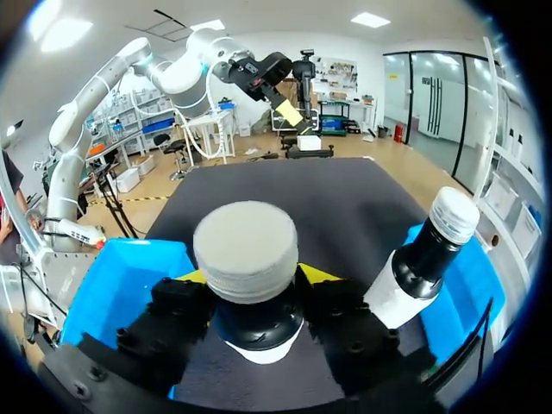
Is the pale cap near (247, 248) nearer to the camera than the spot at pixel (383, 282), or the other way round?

the pale cap near (247, 248)

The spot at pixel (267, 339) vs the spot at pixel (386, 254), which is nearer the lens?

the spot at pixel (267, 339)

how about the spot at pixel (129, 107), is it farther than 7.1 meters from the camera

nope

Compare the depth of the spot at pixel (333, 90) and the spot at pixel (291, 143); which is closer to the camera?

the spot at pixel (291, 143)

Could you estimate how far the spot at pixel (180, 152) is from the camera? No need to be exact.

2.6 meters

